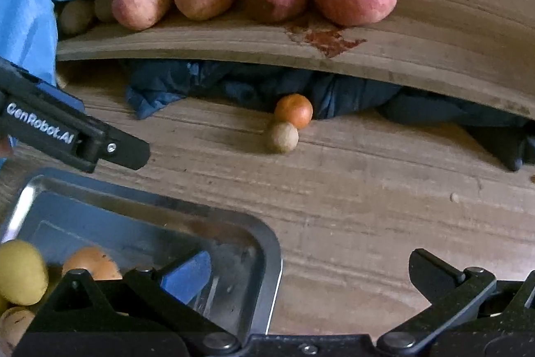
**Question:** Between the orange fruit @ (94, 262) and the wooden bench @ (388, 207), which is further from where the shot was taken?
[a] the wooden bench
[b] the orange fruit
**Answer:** a

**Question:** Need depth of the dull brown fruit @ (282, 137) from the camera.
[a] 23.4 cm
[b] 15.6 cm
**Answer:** a

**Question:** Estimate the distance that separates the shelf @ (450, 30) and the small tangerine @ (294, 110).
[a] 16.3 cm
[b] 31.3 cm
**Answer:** a

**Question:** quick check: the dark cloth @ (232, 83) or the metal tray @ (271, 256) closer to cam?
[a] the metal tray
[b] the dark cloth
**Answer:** a

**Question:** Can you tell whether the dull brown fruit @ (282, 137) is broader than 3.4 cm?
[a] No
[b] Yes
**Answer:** a

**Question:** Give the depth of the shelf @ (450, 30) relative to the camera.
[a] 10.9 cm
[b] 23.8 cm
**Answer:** b

